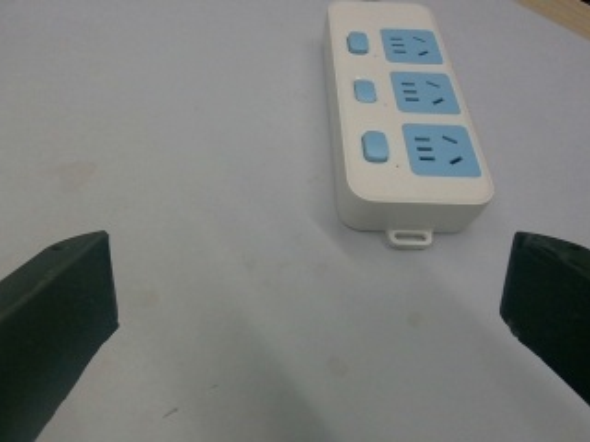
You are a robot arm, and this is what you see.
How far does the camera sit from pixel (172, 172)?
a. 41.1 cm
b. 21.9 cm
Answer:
b
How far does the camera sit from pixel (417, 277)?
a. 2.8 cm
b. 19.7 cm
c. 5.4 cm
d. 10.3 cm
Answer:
b
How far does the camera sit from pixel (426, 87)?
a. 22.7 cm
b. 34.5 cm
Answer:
a
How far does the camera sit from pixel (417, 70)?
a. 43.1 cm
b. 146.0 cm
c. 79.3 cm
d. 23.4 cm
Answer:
d
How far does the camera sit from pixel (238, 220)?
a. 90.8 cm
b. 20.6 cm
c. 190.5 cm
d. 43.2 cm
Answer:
b
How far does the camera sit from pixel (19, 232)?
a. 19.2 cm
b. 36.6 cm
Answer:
a
